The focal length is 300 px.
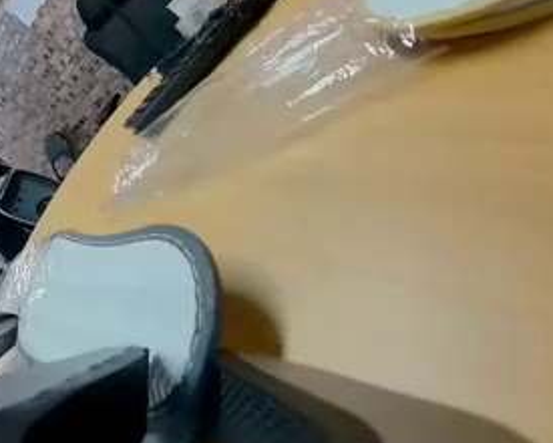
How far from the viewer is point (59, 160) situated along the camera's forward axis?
199.1 centimetres

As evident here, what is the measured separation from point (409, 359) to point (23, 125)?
9.271 feet

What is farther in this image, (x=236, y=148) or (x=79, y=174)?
(x=79, y=174)

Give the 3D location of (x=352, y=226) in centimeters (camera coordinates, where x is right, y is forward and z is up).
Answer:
(3.0, 12.4, -0.2)

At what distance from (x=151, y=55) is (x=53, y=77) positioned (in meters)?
1.04

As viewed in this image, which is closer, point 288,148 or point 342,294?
point 342,294

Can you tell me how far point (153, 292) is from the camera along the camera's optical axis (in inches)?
4.25

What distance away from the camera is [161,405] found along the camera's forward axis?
3.73 inches

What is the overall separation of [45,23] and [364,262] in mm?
2155

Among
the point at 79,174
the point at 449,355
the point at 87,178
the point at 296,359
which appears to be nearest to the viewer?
the point at 449,355

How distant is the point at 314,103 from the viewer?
18.1 cm

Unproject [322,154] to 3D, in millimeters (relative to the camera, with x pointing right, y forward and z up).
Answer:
(24, 156, 34)

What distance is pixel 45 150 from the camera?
1.94m

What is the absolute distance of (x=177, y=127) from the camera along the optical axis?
286 mm

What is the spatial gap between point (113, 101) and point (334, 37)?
115.4 centimetres

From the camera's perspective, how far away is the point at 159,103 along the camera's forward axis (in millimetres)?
319

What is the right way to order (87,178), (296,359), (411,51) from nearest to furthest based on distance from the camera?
(296,359) → (411,51) → (87,178)

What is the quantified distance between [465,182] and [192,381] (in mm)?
118

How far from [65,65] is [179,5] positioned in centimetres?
167.4

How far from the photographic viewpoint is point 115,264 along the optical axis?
0.386 ft

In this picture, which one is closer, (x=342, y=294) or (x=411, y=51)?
(x=342, y=294)

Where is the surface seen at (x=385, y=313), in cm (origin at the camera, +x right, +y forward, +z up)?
(3.6, 9.9, -2.9)

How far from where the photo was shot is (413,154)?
126mm
